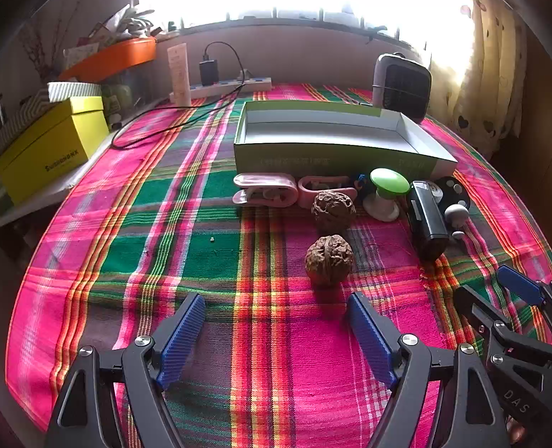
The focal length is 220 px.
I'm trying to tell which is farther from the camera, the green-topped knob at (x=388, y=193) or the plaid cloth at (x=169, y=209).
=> the plaid cloth
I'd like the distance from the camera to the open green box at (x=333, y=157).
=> 0.177 meters
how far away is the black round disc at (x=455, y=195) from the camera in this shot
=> 0.164 meters
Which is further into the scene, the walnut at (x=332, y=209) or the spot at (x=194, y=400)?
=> the walnut at (x=332, y=209)
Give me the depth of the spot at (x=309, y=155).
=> 0.176 meters
